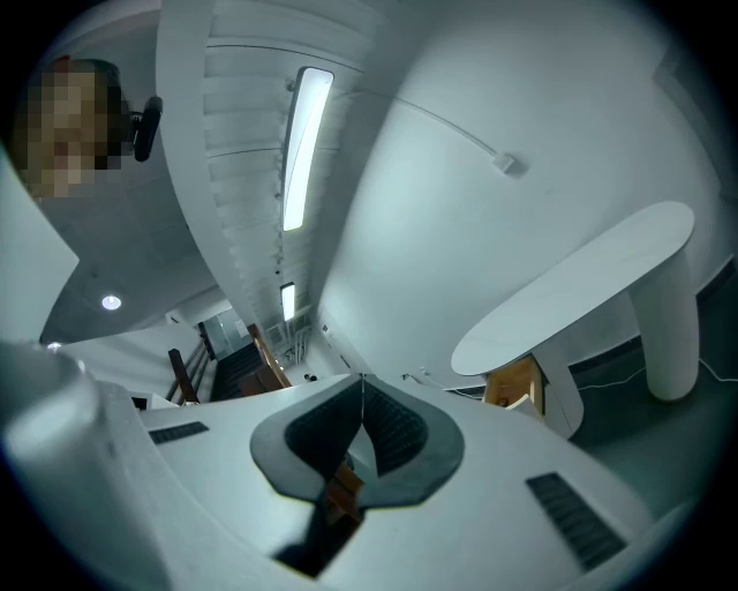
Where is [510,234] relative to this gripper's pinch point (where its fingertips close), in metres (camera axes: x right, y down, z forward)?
(0.785, -0.367, 0.673)

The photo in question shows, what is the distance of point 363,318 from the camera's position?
7.588ft

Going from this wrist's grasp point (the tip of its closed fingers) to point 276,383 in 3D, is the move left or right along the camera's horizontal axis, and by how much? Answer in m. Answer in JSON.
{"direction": "left", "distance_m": 0.382}

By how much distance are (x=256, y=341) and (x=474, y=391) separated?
2.764 metres

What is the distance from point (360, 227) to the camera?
1.634m

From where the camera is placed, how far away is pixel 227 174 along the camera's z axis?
0.946 meters

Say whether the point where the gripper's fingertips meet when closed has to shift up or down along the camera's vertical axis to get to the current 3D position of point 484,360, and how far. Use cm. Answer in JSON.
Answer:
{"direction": "down", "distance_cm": 22.1}

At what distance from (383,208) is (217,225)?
131.8 centimetres

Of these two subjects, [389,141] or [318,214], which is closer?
[389,141]

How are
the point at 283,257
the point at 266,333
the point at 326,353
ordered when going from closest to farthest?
1. the point at 283,257
2. the point at 266,333
3. the point at 326,353

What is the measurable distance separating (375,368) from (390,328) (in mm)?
1172

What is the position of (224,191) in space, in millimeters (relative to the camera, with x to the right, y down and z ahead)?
(-1135, -793, 1020)

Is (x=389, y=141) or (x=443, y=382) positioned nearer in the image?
(x=389, y=141)

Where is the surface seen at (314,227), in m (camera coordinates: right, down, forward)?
(-0.711, -0.835, 2.144)

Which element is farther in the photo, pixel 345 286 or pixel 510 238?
pixel 345 286

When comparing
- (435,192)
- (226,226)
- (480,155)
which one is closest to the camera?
(480,155)

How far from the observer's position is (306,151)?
903 mm

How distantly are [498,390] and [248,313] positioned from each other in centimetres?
278.9

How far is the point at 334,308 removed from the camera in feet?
9.437

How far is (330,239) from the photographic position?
2098 mm

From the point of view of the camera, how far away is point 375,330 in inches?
88.66

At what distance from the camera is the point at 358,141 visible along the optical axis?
3.898 ft

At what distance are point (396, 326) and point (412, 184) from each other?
1380mm

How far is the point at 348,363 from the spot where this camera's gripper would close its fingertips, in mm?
3835

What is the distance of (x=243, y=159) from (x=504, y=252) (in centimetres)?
187.2

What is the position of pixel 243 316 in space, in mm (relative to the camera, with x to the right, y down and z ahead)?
(-1775, 354, 2159)

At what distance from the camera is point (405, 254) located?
4.561 feet
